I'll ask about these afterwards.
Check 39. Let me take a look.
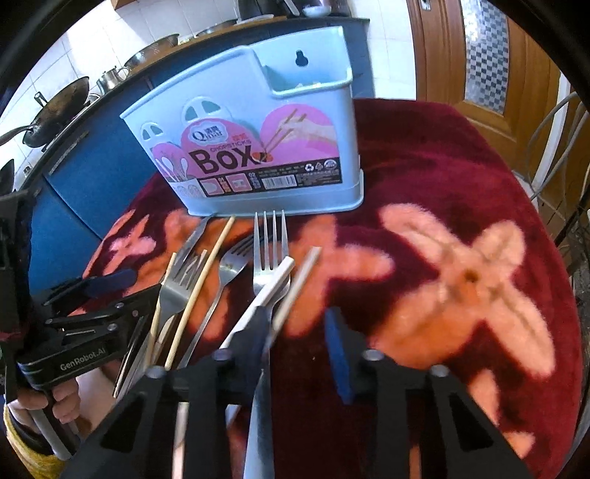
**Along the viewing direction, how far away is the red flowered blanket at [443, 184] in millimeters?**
Its depth is about 175 mm.

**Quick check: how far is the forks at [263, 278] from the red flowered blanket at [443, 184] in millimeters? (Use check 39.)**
Looks like 183 mm.

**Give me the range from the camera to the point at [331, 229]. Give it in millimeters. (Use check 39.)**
Estimated at 169 mm.

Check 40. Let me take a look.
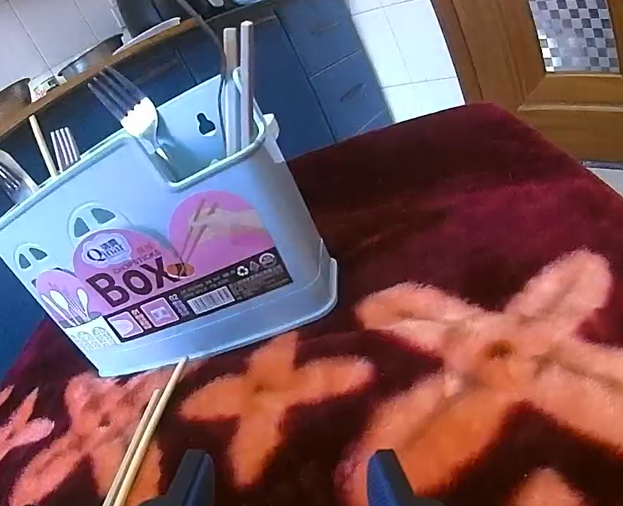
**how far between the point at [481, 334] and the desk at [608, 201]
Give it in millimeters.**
Approximately 148 mm.

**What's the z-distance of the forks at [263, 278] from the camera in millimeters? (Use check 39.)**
I'd say 152 mm.

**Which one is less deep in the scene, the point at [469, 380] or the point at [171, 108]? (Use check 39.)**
The closer one is the point at [469, 380].

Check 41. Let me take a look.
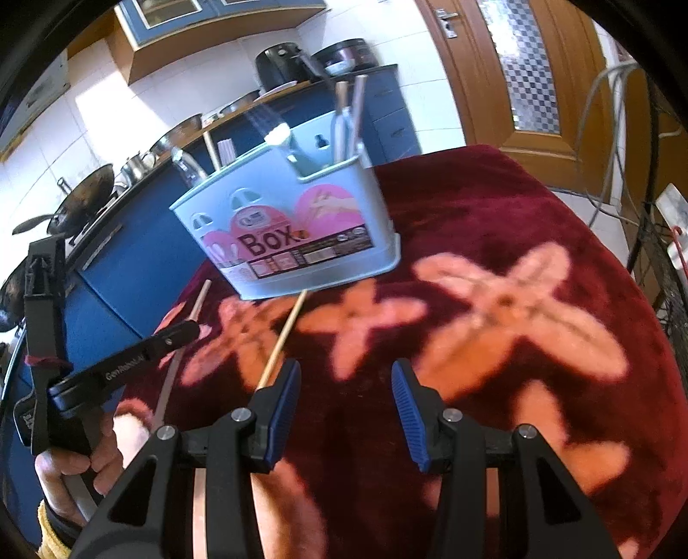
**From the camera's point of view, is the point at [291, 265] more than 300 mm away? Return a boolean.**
False

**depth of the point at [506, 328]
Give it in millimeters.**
The point at [506, 328] sits about 144 mm away.

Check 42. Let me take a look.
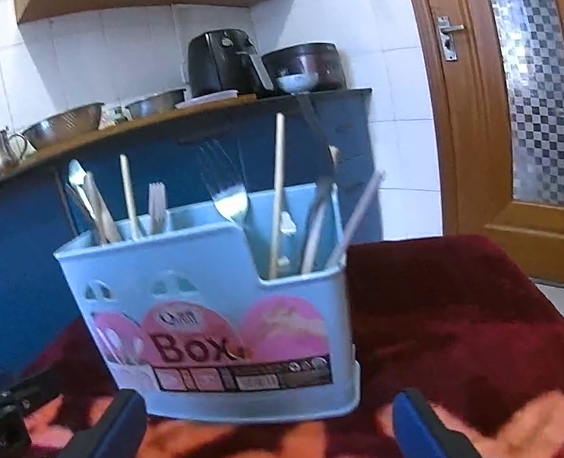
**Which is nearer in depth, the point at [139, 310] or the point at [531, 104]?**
The nearer one is the point at [139, 310].

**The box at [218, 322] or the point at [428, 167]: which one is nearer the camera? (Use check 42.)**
It's the box at [218, 322].

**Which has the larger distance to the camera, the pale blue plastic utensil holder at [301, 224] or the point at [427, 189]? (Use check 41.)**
I'd go with the point at [427, 189].

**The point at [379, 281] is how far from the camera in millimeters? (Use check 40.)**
I'd estimate 262 mm.

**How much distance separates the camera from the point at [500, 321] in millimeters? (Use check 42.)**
Around 284 mm.

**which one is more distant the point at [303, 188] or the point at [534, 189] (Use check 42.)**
The point at [534, 189] sits farther back.

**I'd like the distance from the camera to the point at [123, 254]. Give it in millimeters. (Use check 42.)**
Somewhere near 208 mm.

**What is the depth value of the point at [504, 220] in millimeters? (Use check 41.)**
I'd estimate 220 mm.

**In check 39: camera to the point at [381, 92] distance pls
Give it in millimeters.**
About 1128 mm from the camera.

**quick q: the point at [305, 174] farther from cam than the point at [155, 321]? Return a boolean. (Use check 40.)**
True

